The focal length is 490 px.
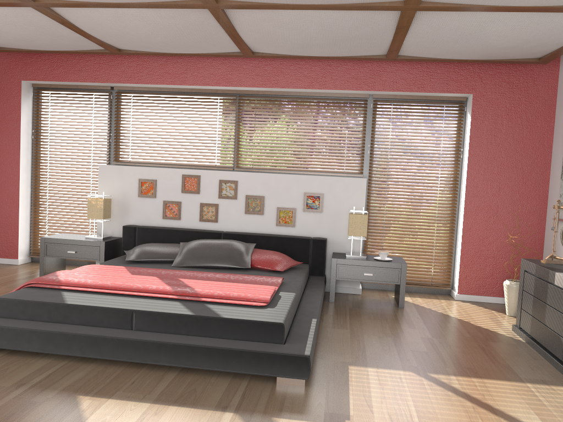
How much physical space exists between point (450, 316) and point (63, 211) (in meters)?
4.38

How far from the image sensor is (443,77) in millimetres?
4929

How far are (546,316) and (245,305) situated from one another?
2.12 metres

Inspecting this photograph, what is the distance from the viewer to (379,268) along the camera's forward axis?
458cm

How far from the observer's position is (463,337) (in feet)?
12.4

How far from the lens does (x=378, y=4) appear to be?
3.33 m

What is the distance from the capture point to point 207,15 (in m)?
3.77

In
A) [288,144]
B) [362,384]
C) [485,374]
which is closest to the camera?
[362,384]

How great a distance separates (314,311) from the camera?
3587 mm

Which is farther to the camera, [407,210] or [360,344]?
[407,210]

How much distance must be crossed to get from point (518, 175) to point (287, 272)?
2548 millimetres

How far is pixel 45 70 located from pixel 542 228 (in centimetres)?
557

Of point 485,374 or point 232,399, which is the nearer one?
point 232,399

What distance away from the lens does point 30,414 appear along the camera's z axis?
225cm

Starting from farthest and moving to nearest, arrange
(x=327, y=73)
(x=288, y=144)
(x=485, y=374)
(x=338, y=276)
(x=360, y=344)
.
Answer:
(x=288, y=144)
(x=327, y=73)
(x=338, y=276)
(x=360, y=344)
(x=485, y=374)

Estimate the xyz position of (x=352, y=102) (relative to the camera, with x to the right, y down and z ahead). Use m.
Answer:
(0.77, -1.18, 5.29)

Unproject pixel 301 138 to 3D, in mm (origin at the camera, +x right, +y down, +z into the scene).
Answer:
(219, -794, 5312)

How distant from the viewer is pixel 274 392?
2613mm

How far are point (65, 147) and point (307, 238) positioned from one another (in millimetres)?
3100

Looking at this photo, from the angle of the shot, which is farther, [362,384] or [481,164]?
[481,164]

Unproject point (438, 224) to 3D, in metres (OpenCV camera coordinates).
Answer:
(1.69, 0.15, 5.25)

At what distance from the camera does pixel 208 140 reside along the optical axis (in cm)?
545

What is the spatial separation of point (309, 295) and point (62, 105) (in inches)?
147
